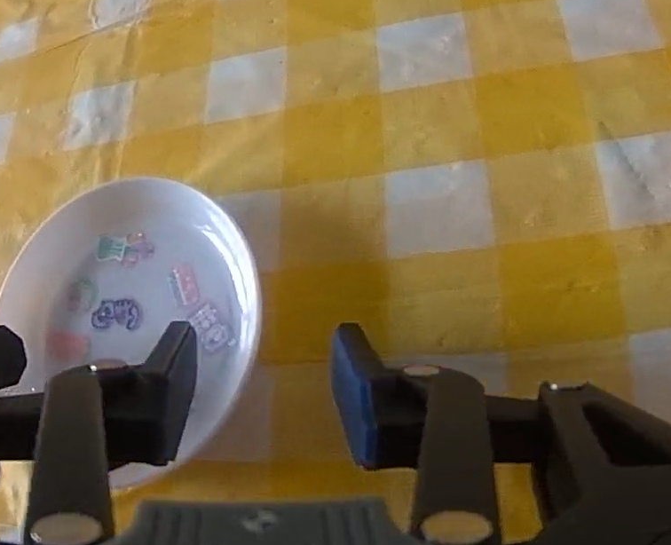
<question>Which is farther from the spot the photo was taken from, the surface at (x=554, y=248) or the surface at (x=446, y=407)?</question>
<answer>surface at (x=554, y=248)</answer>
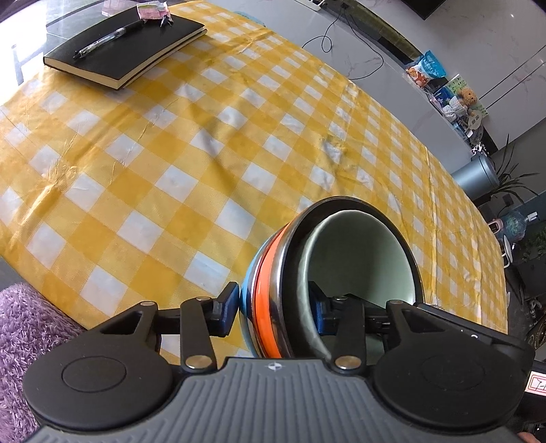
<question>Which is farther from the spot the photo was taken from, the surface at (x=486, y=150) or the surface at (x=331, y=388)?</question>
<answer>surface at (x=486, y=150)</answer>
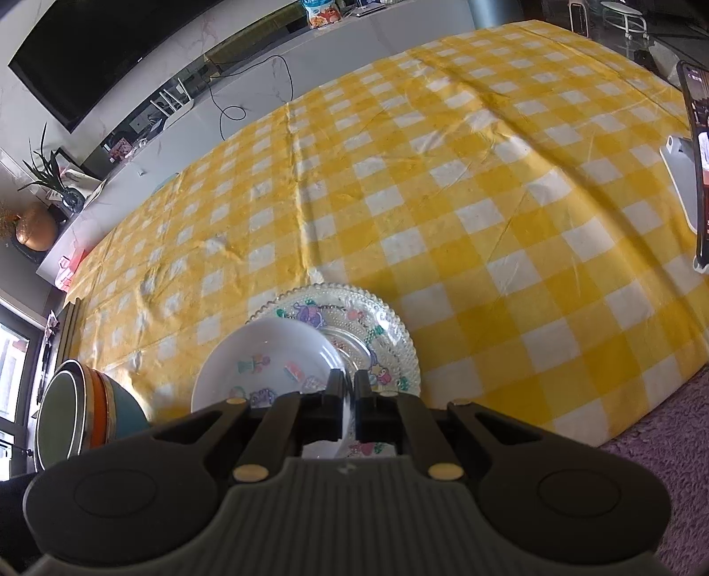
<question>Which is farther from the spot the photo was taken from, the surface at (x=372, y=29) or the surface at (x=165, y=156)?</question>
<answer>surface at (x=165, y=156)</answer>
